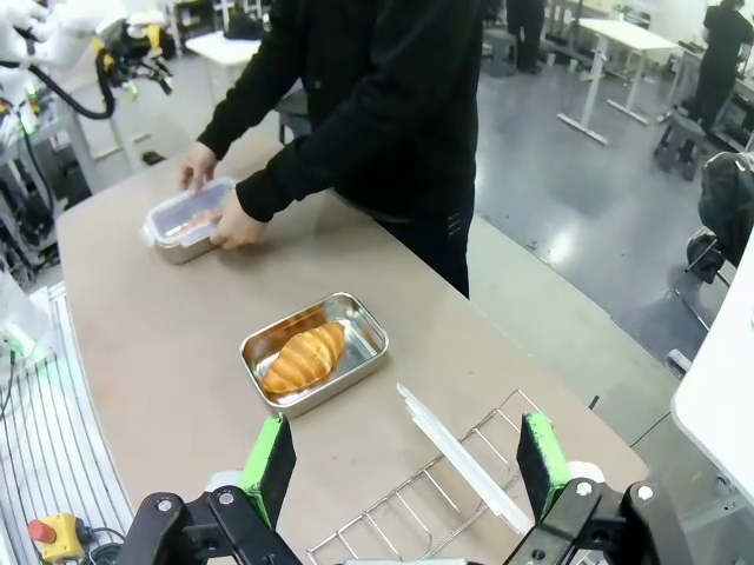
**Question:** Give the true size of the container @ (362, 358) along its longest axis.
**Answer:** 19.5 cm

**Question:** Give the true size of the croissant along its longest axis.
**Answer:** 11.8 cm

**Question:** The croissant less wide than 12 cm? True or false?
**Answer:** True

